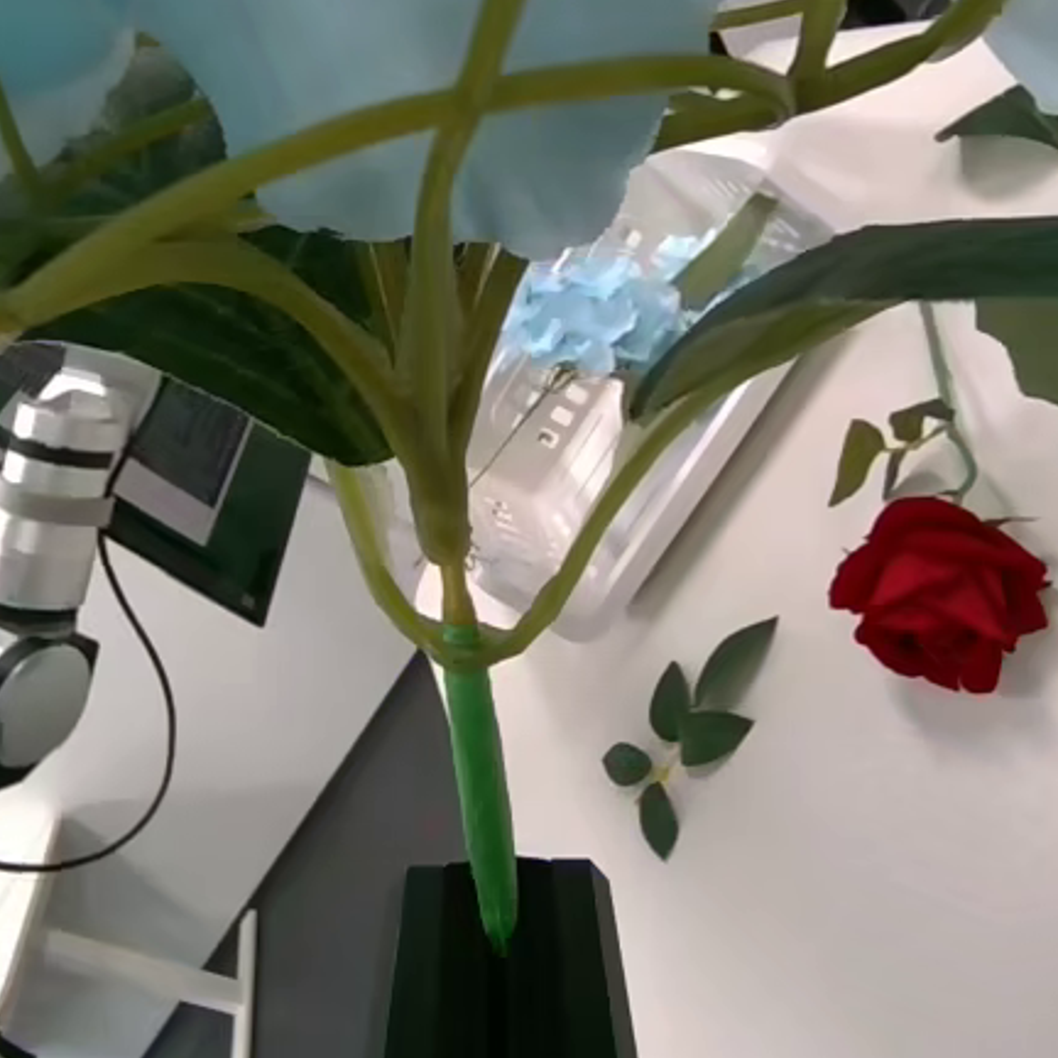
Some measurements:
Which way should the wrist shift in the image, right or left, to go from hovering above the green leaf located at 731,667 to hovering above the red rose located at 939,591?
Right
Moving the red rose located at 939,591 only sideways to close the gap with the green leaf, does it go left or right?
Left
